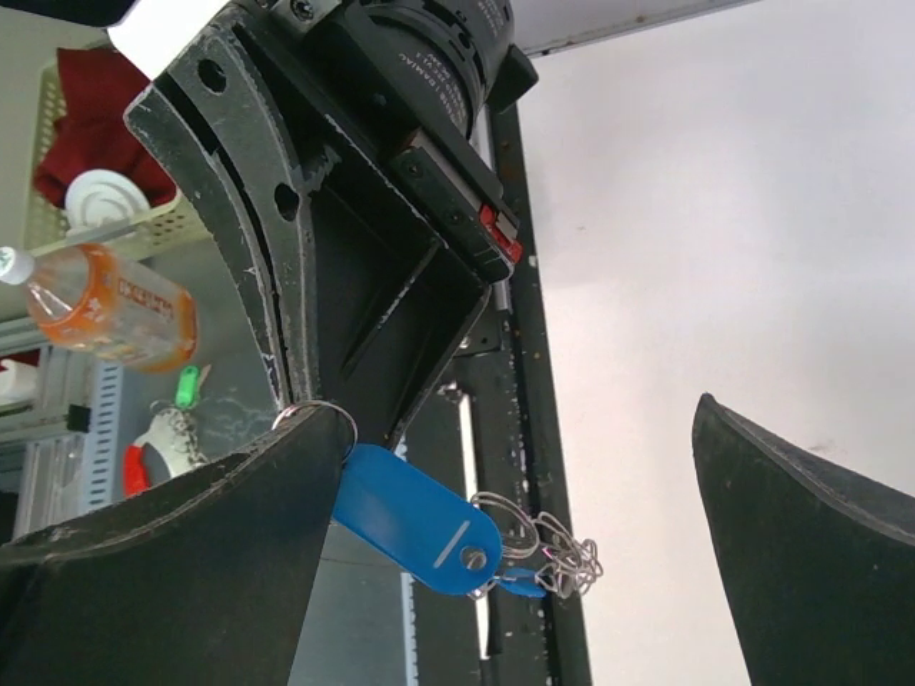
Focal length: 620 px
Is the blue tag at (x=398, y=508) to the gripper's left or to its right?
left
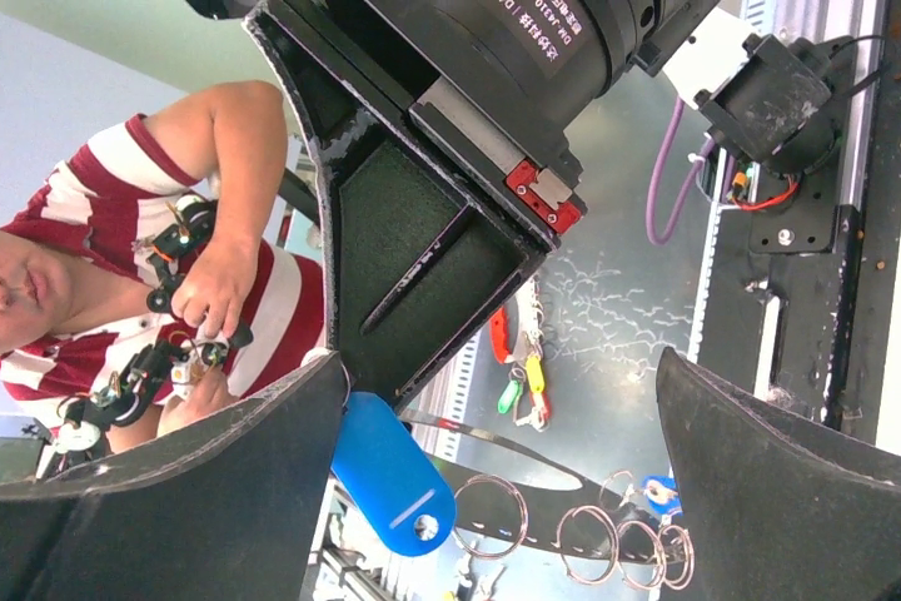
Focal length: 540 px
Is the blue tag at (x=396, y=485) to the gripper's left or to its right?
left
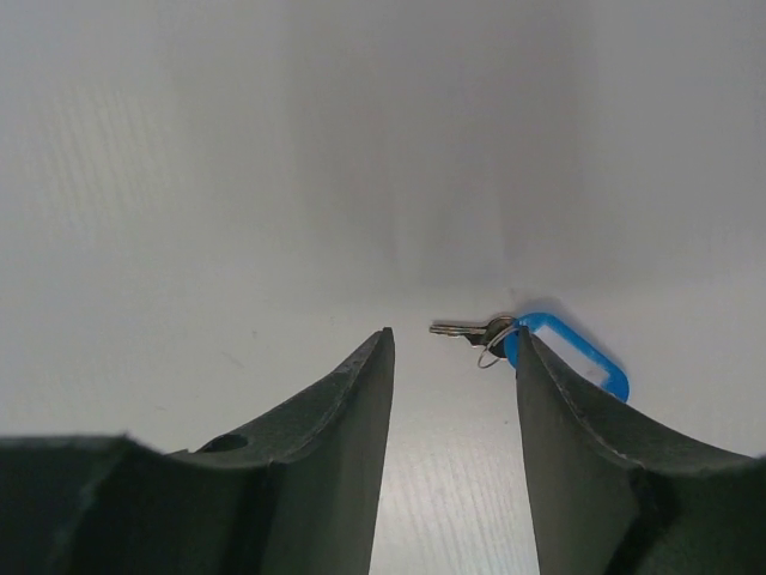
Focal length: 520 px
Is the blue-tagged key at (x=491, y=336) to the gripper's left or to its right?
right
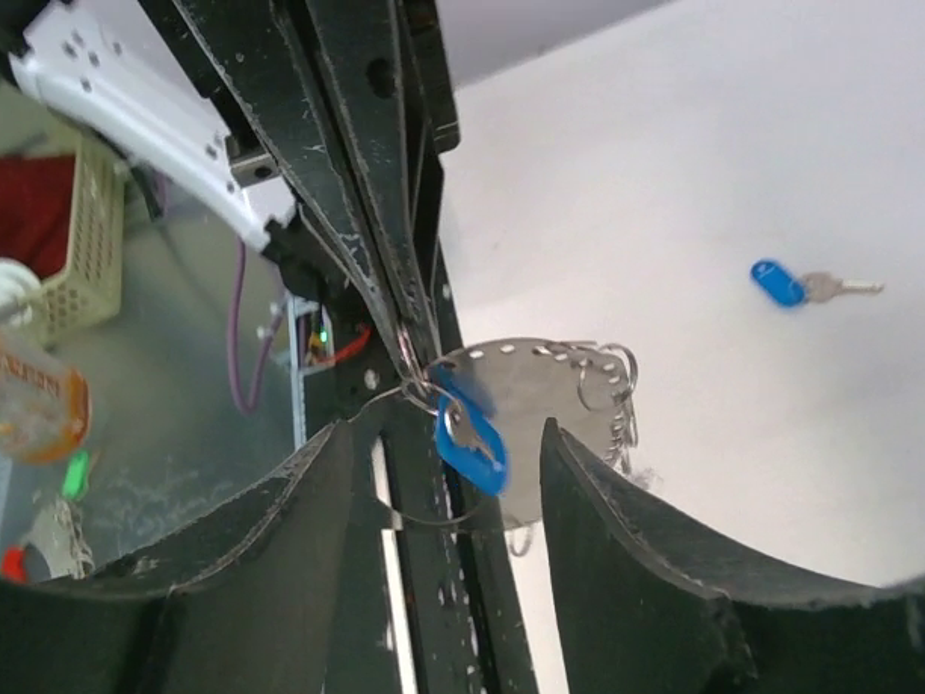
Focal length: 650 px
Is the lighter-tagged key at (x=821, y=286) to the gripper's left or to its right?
right
